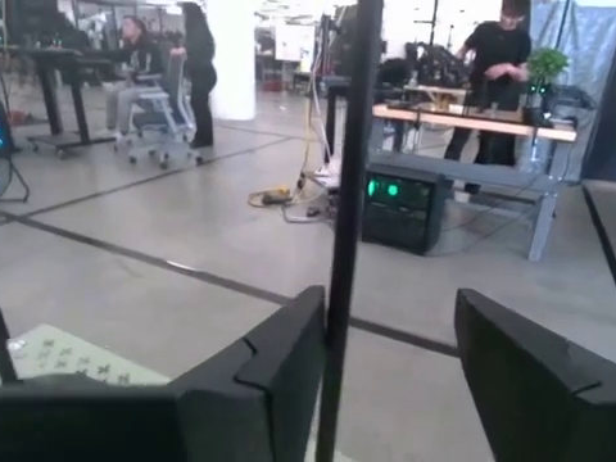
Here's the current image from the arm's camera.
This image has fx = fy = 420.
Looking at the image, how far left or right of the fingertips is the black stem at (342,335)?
13 mm to the left

